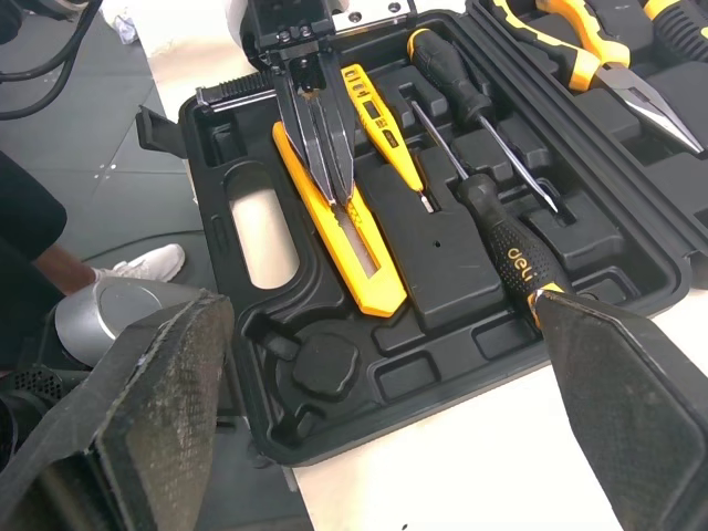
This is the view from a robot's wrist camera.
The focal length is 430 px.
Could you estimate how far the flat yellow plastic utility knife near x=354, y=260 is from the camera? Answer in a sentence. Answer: The distance from the camera to the flat yellow plastic utility knife near x=354, y=260 is 205 millimetres.
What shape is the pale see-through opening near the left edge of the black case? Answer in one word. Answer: oval
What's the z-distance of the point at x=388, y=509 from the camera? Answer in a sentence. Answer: Relative to the camera, the point at x=388, y=509 sits at a depth of 179 millimetres.
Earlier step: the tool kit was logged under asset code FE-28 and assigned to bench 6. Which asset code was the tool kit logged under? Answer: FE-28
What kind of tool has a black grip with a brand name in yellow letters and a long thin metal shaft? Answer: a screwdriver
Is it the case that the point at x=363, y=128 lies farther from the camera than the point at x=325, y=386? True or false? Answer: true
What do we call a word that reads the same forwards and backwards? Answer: It is called a palindrome.
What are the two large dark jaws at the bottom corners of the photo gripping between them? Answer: They are not gripping anything between them.
